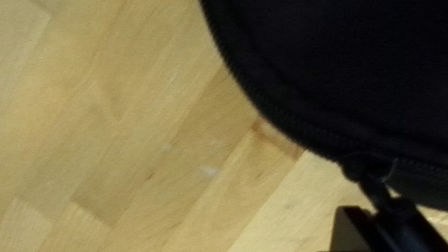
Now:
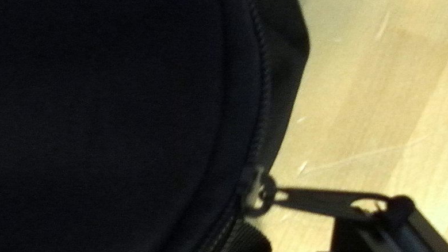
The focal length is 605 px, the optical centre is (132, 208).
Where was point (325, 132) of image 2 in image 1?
out of view
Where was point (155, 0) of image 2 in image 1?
out of view
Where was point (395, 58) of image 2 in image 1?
out of view
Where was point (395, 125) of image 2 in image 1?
out of view
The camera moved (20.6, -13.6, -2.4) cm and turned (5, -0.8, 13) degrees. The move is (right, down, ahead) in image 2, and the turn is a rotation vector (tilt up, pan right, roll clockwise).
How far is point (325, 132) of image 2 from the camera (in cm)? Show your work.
Match in image 1: out of view, so can't triangulate
Estimated depth ≈ 24.1 cm
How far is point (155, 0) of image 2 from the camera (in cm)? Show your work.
Match in image 1: out of view, so can't triangulate
Estimated depth ≈ 18.5 cm
